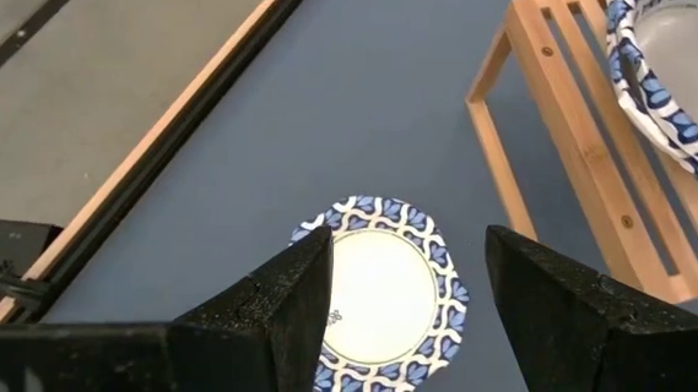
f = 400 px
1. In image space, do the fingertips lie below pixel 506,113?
Yes.
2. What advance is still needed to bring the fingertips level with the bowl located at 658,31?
20.6 centimetres.
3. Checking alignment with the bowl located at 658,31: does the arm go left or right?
Right.
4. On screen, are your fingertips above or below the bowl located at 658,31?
Below.
